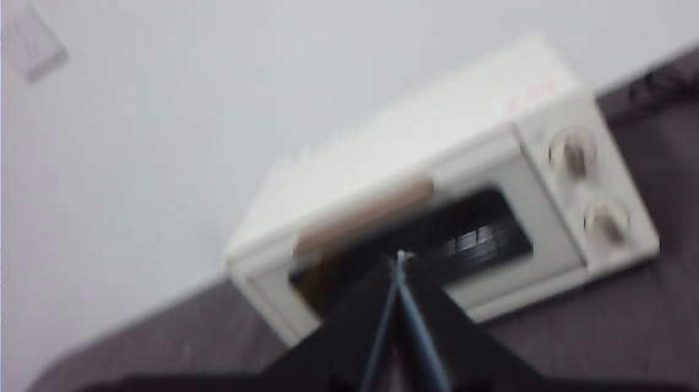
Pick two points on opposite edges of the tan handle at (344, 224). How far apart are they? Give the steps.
True size ≈ 13.2 cm
Edges: (294, 248), (433, 184)
Size in pixels = √((433 − 294)² + (248 − 184)²) = 153 px
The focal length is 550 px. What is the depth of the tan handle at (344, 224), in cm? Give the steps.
Distance from the camera = focal length × true size ÷ size in pixels = 550 × 13.2 ÷ 153 = 47.5 cm
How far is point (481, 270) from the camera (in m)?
0.511
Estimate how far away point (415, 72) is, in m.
0.852
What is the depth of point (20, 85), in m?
0.848
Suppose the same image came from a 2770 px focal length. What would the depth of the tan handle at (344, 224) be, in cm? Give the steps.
Distance from the camera = focal length × true size ÷ size in pixels = 2770 × 13.2 ÷ 153 = 239.0 cm
